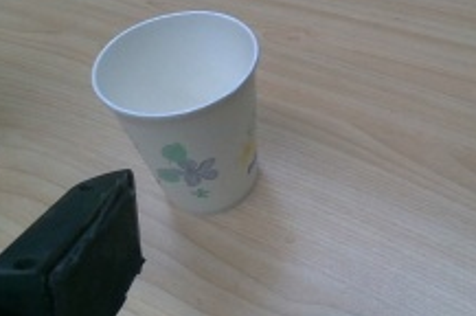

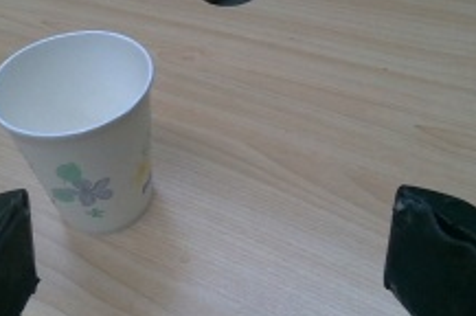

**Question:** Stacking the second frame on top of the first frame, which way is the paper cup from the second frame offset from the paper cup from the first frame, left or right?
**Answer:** Left

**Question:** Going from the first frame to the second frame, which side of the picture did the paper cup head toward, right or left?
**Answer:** Left

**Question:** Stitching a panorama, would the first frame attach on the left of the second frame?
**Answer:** Yes

